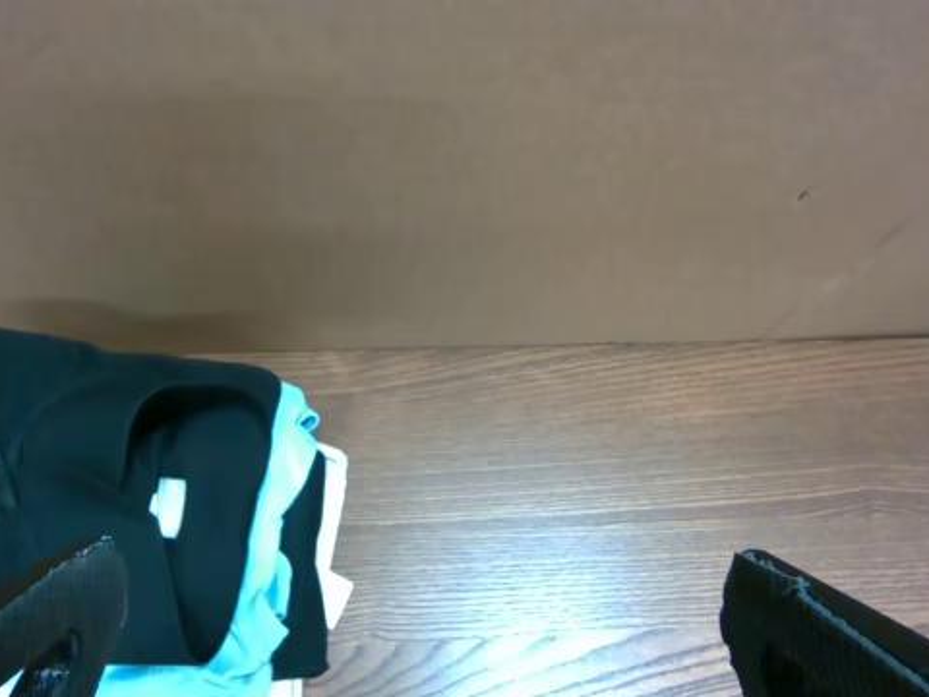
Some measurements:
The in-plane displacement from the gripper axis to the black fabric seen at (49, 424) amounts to 201 mm to the left and 110 mm down.
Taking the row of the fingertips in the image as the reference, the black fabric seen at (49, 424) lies above it.
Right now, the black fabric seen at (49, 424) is 311 mm from the gripper tips.
